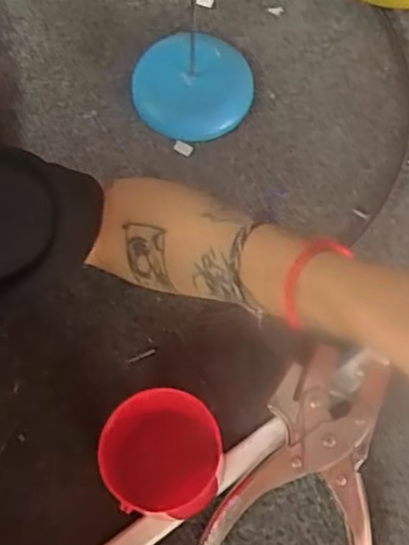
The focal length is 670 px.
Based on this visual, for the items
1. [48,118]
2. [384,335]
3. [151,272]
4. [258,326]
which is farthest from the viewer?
[48,118]

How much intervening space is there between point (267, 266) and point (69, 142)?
0.233 m

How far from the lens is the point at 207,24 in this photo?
1.661 feet

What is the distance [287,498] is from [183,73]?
292 mm

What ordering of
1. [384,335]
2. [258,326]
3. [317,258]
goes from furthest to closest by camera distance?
[258,326]
[317,258]
[384,335]

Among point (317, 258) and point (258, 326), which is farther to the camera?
point (258, 326)

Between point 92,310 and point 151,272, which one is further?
point 92,310

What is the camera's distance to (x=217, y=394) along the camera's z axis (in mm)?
415

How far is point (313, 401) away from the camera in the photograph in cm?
40.2

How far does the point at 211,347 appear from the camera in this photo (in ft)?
1.392

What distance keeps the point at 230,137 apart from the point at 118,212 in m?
0.142

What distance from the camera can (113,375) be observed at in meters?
0.422

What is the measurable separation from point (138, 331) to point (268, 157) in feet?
0.506

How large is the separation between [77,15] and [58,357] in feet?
0.846

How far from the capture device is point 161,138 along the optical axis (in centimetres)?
47.3

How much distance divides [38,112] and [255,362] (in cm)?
23.3

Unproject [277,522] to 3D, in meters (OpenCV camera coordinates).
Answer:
(0.044, 0.149, 0.397)

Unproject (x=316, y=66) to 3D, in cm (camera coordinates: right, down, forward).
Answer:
(8.3, -15.3, 49.8)

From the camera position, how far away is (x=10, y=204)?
0.343 meters

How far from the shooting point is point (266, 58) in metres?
0.498

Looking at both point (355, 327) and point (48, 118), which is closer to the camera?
point (355, 327)

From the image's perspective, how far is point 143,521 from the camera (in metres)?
0.389

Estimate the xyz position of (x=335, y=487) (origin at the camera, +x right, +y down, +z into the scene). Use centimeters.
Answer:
(7.6, 12.4, 38.6)
